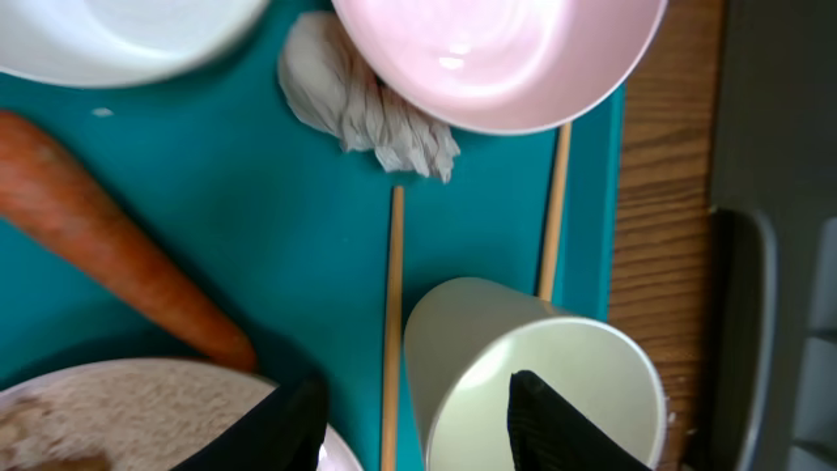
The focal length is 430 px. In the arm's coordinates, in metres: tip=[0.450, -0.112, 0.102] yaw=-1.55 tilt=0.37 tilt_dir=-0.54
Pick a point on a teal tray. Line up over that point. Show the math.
Teal tray: pixel (263, 207)
Going straight down, the gripper lands at: (372, 281)
Gap right in the picture: about -0.045 m
Gap up in the picture: about 0.034 m
Picture right, in the arm's axes = (cos(yaw), sin(yaw)) = (cos(-1.55), sin(-1.55)) = (0.021, -1.000)
Picture up, in the arm's axes = (-sin(yaw), cos(yaw)) = (1.000, 0.021)
Move = gap right * picture right + gap up * picture up = -0.045 * (0.021, -1.000) + 0.034 * (1.000, 0.021) = (0.033, 0.046) m
Goal = tip + move = (0.450, -0.112) + (0.033, 0.046) = (0.483, -0.066) m
Length of the move = sqrt(0.033^2 + 0.046^2) = 0.057 m
Lined up already (within 0.02 m)? 0.057 >= 0.02, so no
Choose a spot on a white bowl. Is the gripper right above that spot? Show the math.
White bowl: pixel (76, 43)
Going straight down, the gripper lands at: (372, 281)
Gap right in the picture: about -0.107 m
Gap up in the picture: about 0.093 m
Picture right, in the arm's axes = (cos(yaw), sin(yaw)) = (cos(-1.55), sin(-1.55)) = (0.021, -1.000)
Picture up, in the arm's axes = (-sin(yaw), cos(yaw)) = (1.000, 0.021)
Move = gap right * picture right + gap up * picture up = -0.107 * (0.021, -1.000) + 0.093 * (1.000, 0.021) = (0.091, 0.109) m
Goal = tip + move = (0.450, -0.112) + (0.091, 0.109) = (0.541, -0.003) m
Length of the move = sqrt(0.091^2 + 0.109^2) = 0.142 m
Lined up (within 0.02 m)? 0.142 >= 0.02, so no
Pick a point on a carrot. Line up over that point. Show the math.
Carrot: pixel (56, 204)
Going straight down, the gripper lands at: (372, 281)
Gap right in the picture: about -0.108 m
Gap up in the picture: about 0.036 m
Picture right, in the arm's axes = (cos(yaw), sin(yaw)) = (cos(-1.55), sin(-1.55)) = (0.021, -1.000)
Picture up, in the arm's axes = (-sin(yaw), cos(yaw)) = (1.000, 0.021)
Move = gap right * picture right + gap up * picture up = -0.108 * (0.021, -1.000) + 0.036 * (1.000, 0.021) = (0.034, 0.109) m
Goal = tip + move = (0.450, -0.112) + (0.034, 0.109) = (0.484, -0.003) m
Length of the move = sqrt(0.034^2 + 0.109^2) = 0.114 m
Lined up already (within 0.02 m)? 0.114 >= 0.02, so no
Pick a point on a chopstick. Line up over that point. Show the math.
Chopstick: pixel (396, 224)
Going straight down, the gripper lands at: (372, 281)
Gap right in the picture: about 0.011 m
Gap up in the picture: about 0.026 m
Picture right, in the arm's axes = (cos(yaw), sin(yaw)) = (cos(-1.55), sin(-1.55)) = (0.021, -1.000)
Picture up, in the arm's axes = (-sin(yaw), cos(yaw)) = (1.000, 0.021)
Move = gap right * picture right + gap up * picture up = 0.011 * (0.021, -1.000) + 0.026 * (1.000, 0.021) = (0.026, -0.010) m
Goal = tip + move = (0.450, -0.112) + (0.026, -0.010) = (0.476, -0.122) m
Length of the move = sqrt(0.026^2 + (-0.010)^2) = 0.028 m
Lined up already (within 0.02 m)? 0.028 >= 0.02, so no
